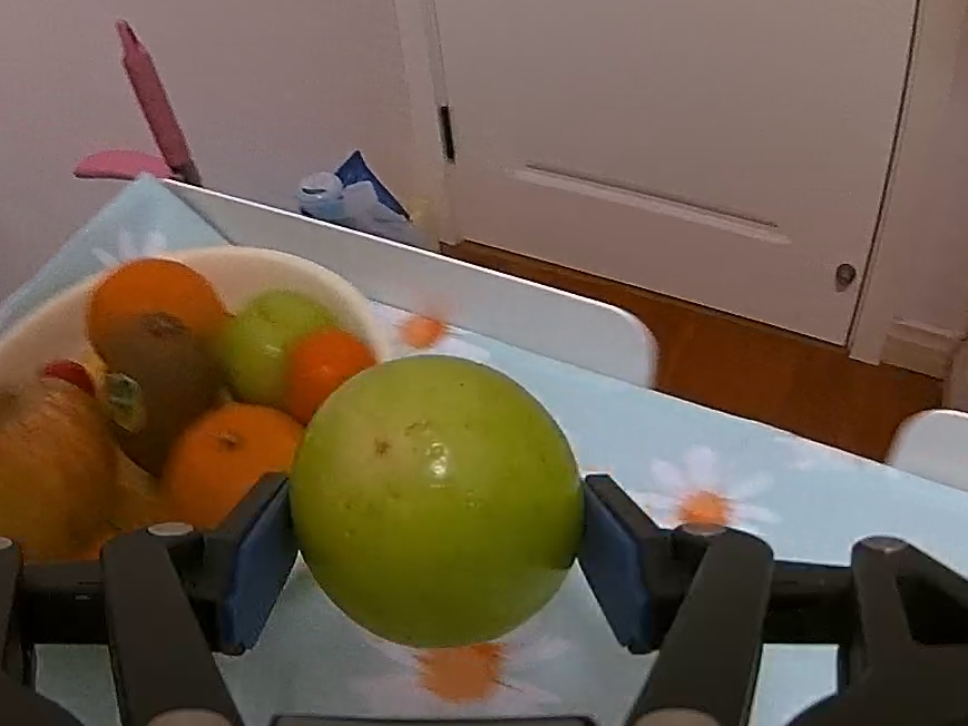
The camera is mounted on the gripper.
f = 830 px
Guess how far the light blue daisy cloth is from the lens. 25.7 centimetres
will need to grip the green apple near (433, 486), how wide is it 4.4 centimetres
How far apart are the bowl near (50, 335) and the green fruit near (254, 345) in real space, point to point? 12.9 centimetres
